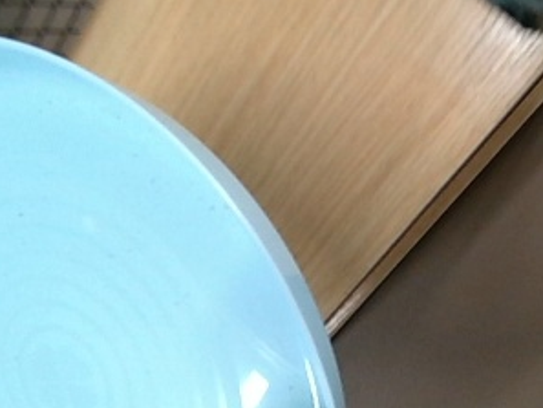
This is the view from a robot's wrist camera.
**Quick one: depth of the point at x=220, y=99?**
28.5 cm

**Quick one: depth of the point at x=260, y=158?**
28.3 cm

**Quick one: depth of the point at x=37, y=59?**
16.8 cm

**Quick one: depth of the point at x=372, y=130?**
25.7 cm

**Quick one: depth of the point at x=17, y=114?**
18.7 cm

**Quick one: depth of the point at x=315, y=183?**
27.3 cm

